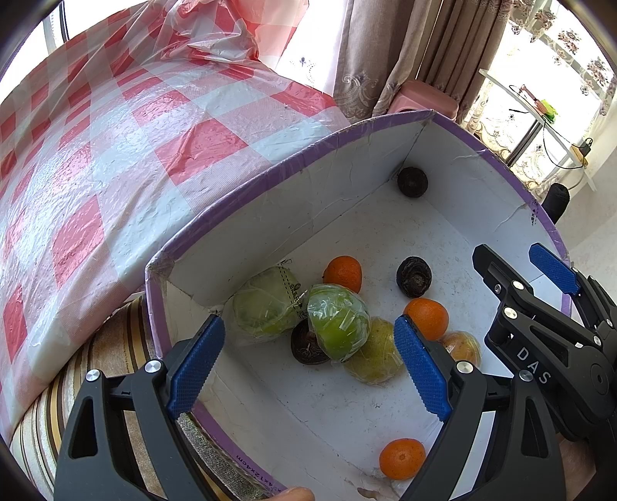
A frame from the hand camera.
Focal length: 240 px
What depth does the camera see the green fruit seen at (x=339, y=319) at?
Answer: about 14.7 cm
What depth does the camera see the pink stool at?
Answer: about 76.3 cm
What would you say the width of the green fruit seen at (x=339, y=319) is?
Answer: about 4.0 cm
